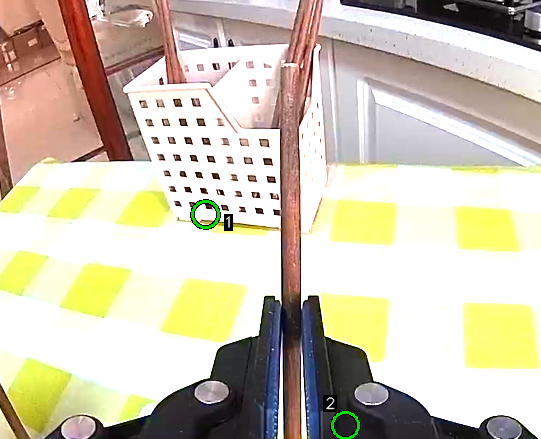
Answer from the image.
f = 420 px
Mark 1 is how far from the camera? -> 400 millimeters.
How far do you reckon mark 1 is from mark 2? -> 336 millimeters.
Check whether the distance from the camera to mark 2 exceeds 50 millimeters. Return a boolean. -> True
